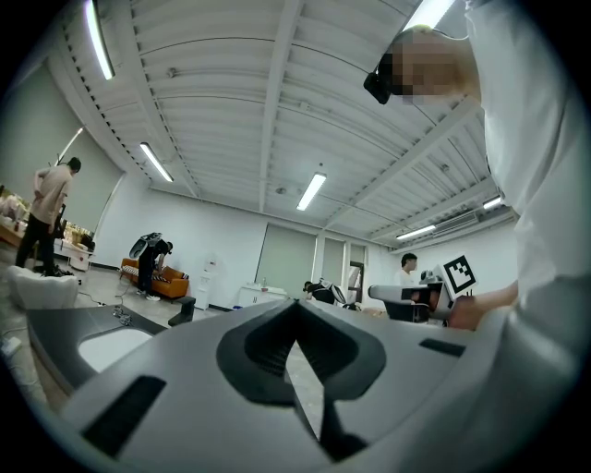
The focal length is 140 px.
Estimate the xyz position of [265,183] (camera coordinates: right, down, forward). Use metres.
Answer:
(-0.578, -0.991, 2.566)

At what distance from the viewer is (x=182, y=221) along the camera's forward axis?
3236 millimetres

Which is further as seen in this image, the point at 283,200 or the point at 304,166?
the point at 283,200

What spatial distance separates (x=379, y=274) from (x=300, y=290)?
2844mm

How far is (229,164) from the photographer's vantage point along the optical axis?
2387 millimetres

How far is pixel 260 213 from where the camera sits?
3989 millimetres

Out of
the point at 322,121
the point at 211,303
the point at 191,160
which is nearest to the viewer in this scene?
the point at 322,121

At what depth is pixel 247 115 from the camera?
57.07 inches

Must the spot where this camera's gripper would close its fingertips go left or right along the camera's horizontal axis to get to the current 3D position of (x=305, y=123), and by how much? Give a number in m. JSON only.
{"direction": "right", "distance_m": 0.115}

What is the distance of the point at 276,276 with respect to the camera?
360.0cm

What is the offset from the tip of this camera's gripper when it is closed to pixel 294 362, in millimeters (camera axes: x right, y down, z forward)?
(-26, 1592, 1310)

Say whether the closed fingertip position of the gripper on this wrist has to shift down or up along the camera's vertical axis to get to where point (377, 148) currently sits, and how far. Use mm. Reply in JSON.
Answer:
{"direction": "up", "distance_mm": 1260}

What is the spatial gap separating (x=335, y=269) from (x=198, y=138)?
14.948 feet

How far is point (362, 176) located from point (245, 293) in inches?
125.97

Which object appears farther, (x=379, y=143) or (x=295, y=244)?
(x=295, y=244)

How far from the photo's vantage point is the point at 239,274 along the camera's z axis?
3319mm

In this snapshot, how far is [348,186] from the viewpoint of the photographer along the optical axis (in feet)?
8.148

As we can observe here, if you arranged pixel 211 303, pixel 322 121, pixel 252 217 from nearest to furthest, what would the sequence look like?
pixel 322 121 < pixel 211 303 < pixel 252 217

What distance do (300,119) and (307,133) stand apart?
0.219 meters

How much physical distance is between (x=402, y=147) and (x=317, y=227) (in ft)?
10.235

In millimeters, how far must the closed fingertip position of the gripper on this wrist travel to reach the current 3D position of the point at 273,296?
3003

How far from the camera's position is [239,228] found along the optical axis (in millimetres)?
3671

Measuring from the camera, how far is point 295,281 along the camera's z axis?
145.37 inches

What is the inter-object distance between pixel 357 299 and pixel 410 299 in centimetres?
479.1

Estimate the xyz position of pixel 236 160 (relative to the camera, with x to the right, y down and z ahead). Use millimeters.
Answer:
(-1065, -1356, 2254)

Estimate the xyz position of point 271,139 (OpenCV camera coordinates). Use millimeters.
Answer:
(-342, -1342, 1717)

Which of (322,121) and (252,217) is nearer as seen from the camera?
(322,121)
